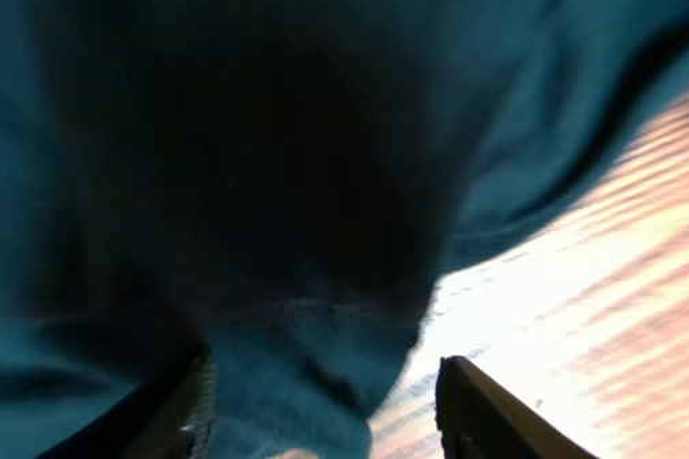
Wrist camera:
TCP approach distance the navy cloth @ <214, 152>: 0.019 m
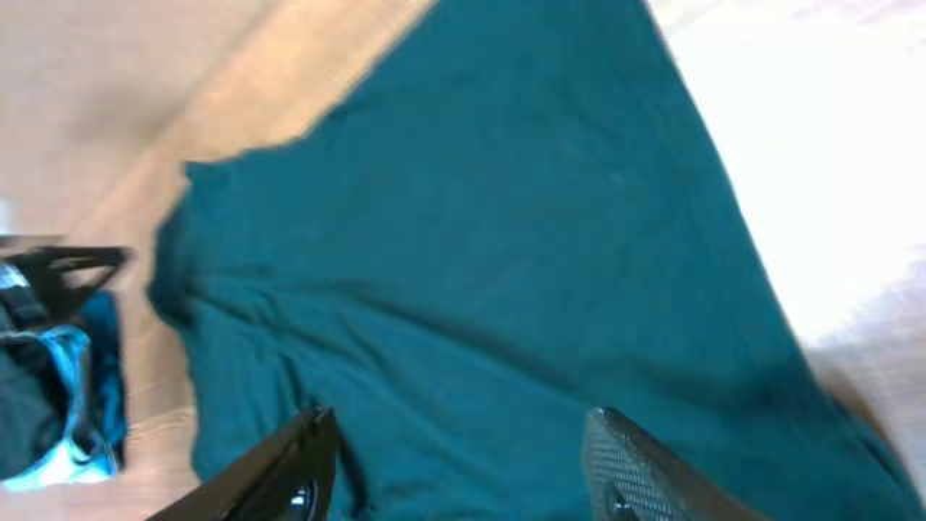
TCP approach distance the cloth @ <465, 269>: 0.235 m
